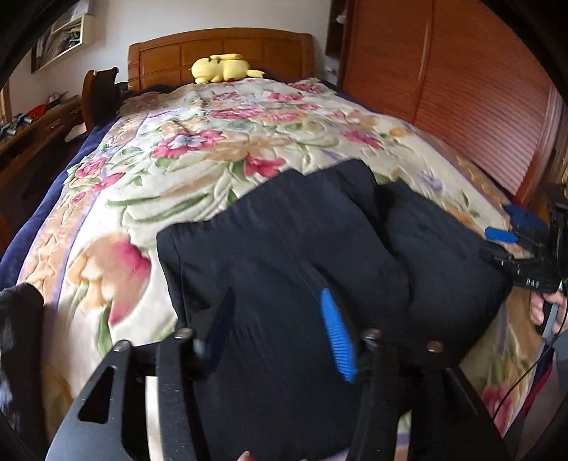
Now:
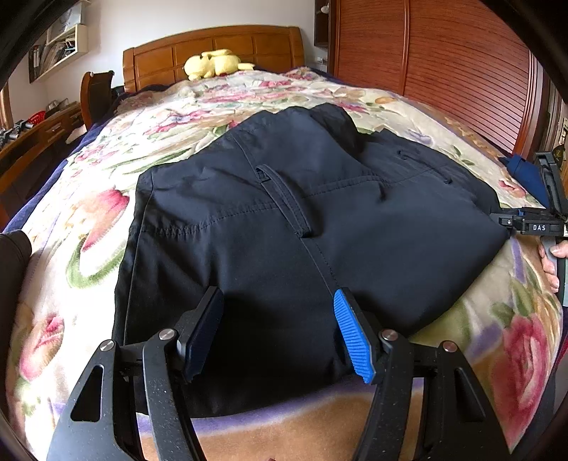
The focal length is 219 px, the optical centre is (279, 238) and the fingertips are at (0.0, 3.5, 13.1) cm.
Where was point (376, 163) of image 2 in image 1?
[397, 239]
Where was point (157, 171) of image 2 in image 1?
[180, 237]
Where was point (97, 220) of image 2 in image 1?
[119, 285]
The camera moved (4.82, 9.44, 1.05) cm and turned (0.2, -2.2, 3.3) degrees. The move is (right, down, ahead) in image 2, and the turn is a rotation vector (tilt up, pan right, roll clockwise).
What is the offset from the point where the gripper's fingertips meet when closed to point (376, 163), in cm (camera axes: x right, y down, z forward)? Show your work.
Match in image 1: (397, 239)
Lens distortion: too large to triangulate
Estimated depth ≈ 22.0 cm
Right of the camera ≈ 11.1 cm
Down from the camera ≈ -8.6 cm
From the fingertips = (right, down, depth) − fingertips = (11.1, -8.6, 22.0) − (0.0, 3.5, 13.1) = (11.1, -12.1, 8.9) cm
Would the fingertips close on that exact spot? no
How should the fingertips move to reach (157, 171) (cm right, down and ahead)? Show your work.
Match in image 1: (180, 237)
Lens distortion: too large to triangulate
Estimated depth ≈ 23.3 cm
Right of the camera ≈ -15.2 cm
Down from the camera ≈ -8.4 cm
From the fingertips = (right, down, depth) − fingertips = (-15.2, -8.4, 23.3) − (0.0, 3.5, 13.1) = (-15.2, -11.9, 10.2) cm
Would the fingertips close on that exact spot? no
